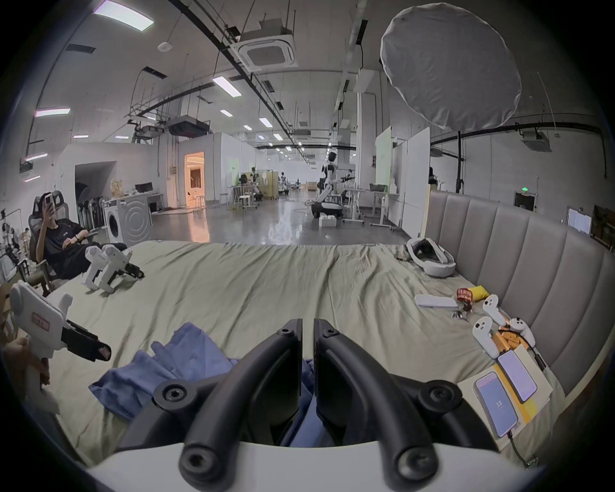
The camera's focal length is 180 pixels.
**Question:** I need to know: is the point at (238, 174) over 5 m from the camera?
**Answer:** Yes.

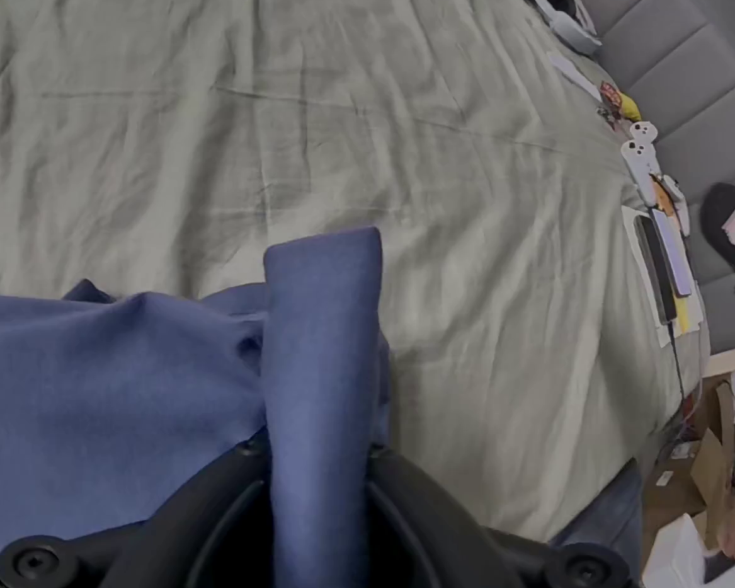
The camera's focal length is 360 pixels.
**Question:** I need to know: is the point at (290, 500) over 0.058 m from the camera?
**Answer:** Yes.

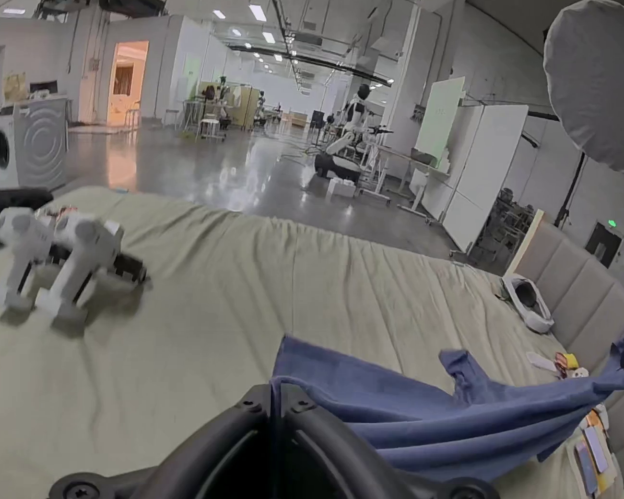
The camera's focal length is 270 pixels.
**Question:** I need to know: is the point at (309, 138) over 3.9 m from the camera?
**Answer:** Yes.

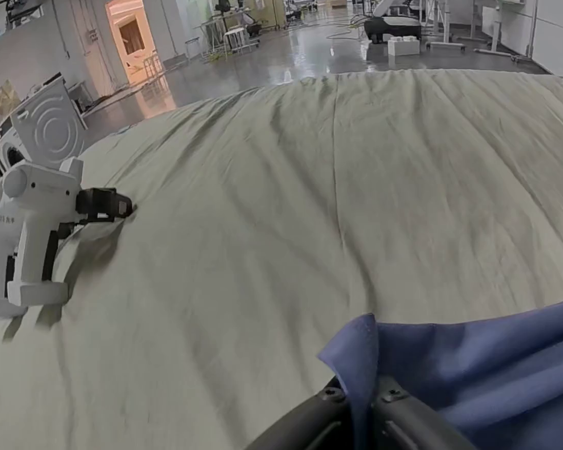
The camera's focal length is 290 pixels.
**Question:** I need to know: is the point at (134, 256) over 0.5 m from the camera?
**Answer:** No.

